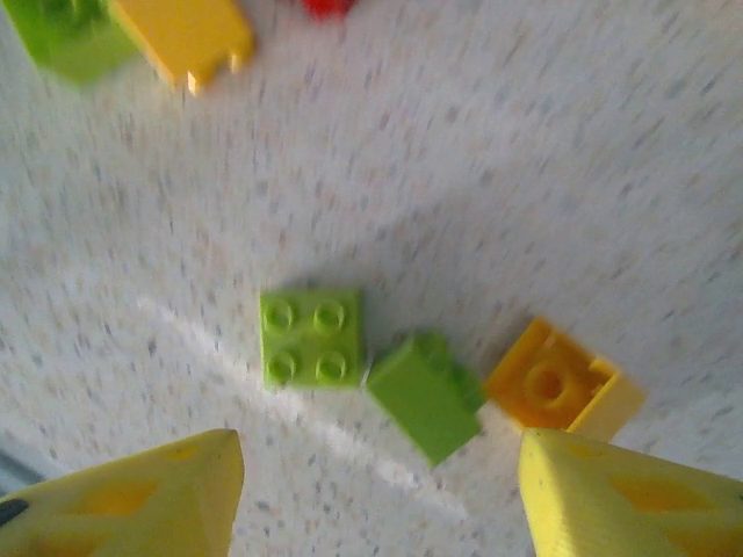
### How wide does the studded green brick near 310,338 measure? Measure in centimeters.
about 3.3 centimeters

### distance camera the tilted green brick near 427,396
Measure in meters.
about 0.133 meters

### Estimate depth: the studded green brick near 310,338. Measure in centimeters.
about 14.3 centimeters

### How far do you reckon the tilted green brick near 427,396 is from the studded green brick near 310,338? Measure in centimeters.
about 4.0 centimeters

